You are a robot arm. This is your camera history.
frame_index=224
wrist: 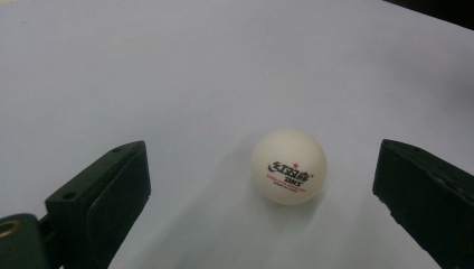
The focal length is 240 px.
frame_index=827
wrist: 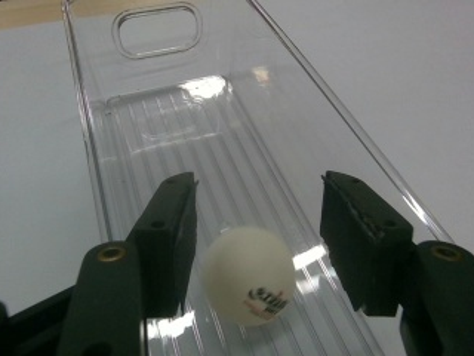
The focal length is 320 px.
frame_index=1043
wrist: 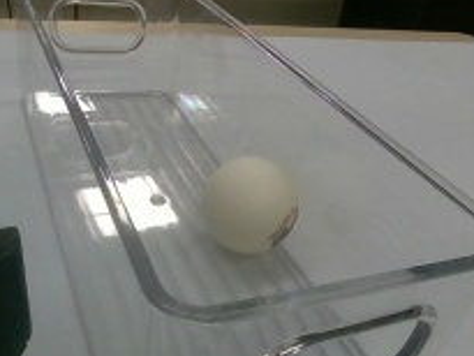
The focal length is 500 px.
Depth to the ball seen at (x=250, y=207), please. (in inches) It's 7.7in away.
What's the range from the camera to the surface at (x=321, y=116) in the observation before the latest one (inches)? Depth: 9.2in.
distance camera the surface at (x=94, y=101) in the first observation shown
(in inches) 6.8in from the camera.
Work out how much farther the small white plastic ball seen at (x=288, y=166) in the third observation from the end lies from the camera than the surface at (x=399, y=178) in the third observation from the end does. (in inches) The small white plastic ball seen at (x=288, y=166) in the third observation from the end sits 1.6in further back.
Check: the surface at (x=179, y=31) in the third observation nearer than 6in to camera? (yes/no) No
